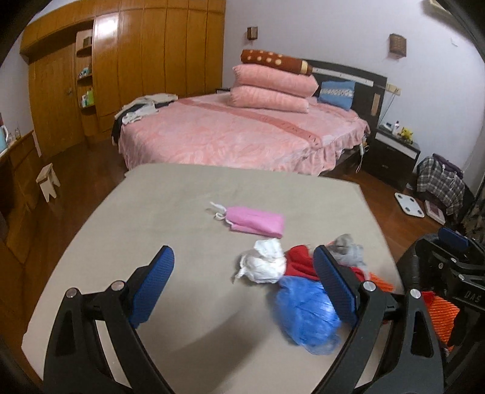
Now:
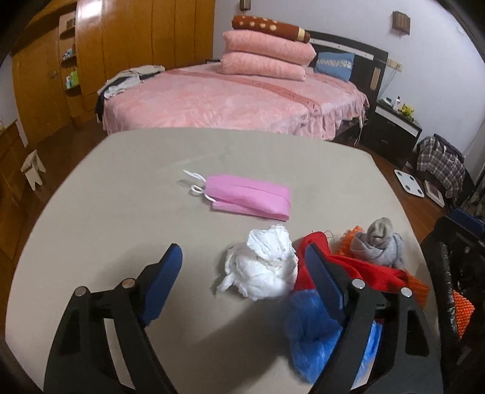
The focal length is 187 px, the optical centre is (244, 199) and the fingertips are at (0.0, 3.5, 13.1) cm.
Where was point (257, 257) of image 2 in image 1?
[260, 256]
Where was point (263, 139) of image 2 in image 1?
[267, 178]
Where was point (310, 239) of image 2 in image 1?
[296, 250]
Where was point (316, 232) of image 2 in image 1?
[299, 245]
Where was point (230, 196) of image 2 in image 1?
[243, 221]
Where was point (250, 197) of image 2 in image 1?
[256, 222]
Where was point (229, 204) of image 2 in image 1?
[242, 226]
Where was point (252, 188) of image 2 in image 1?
[257, 215]
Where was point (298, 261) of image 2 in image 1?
[286, 261]
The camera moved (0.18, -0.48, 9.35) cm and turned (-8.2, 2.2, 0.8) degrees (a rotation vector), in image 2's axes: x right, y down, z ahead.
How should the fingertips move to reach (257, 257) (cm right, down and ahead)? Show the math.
In image 1: (260, 256)
Lens distortion: small
With the camera's turn undone = (260, 256) rotated by (8.2, -2.2, -0.8) degrees = (253, 228)
Disparity in y = 228 - 257 = -29 px
Pixels from centre = 228 - 199 = 29 px
Depth = (focal length × move down - pixels from centre × move ahead) / disparity = (187 × (-0.48) - 29 × 9.35) / (-29) = (-89.76 - 271.15) / (-29) = -360.91 / (-29) = 12.4 cm
Right of the camera ≈ 0.9 cm
Down from the camera ≈ 4.0 cm
From the fingertips = (right, down, depth) - fingertips = (0.9, 4.0, 12.4) - (0.0, 3.5, 13.1) = (0.9, 0.5, -0.7) cm
Between the fingers? yes
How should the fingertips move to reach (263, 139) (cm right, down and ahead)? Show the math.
In image 1: (267, 178)
Lens distortion: too large to triangulate
Depth by eye ≈ 31.1 cm
Right of the camera ≈ 3.4 cm
Down from the camera ≈ -10.3 cm
From the fingertips = (right, down, depth) - fingertips = (3.4, -10.3, 31.1) - (0.0, 3.5, 13.1) = (3.4, -13.8, 18.0) cm
Between the fingers? no
